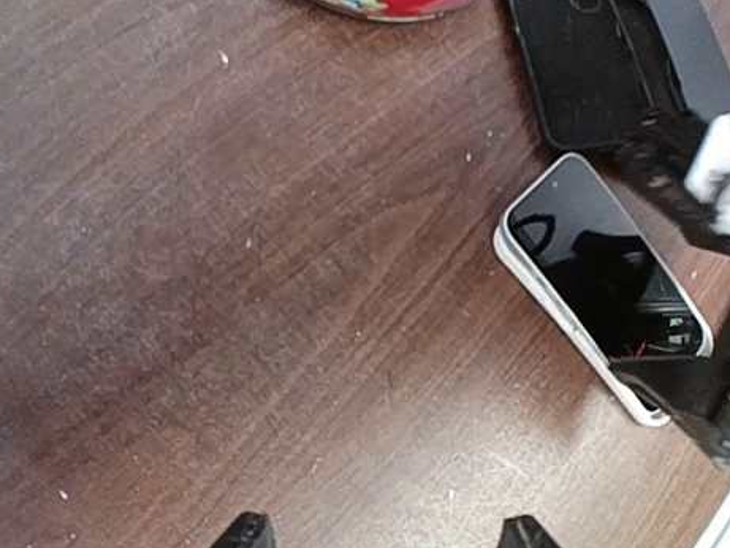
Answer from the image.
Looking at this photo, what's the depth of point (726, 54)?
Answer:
355 mm
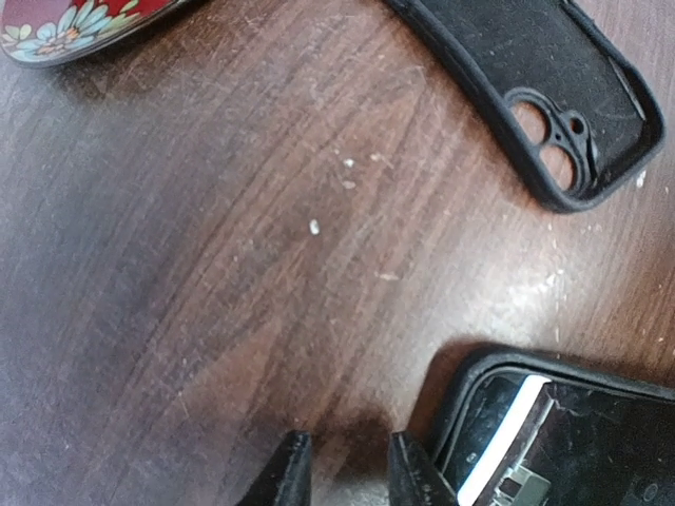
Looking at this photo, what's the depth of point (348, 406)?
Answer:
99 mm
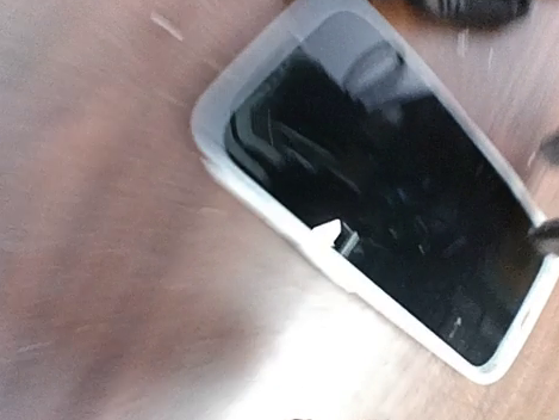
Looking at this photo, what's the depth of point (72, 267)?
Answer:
122 mm
